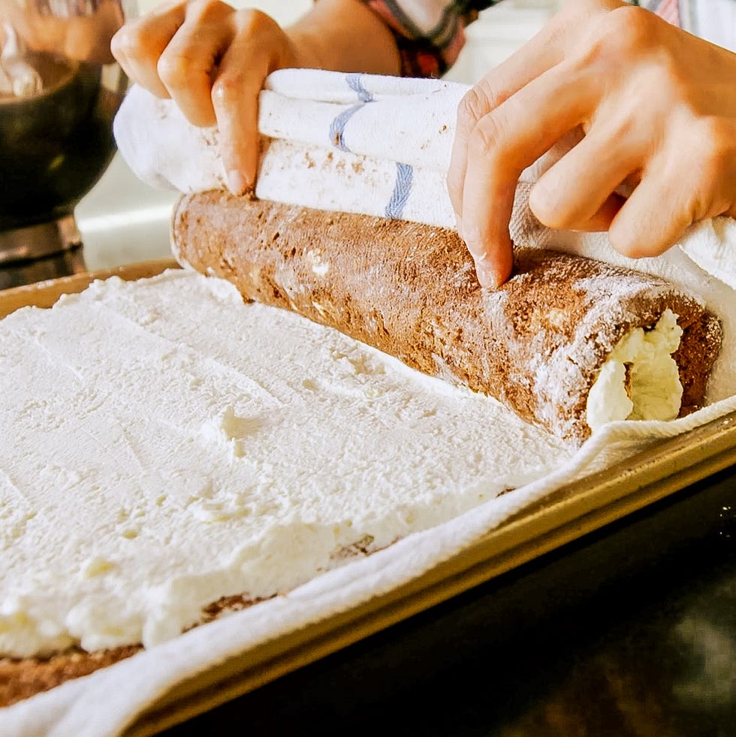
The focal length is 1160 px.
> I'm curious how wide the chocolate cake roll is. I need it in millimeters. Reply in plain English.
The chocolate cake roll: about 67 mm.
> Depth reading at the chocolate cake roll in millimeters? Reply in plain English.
Close to 529 mm.
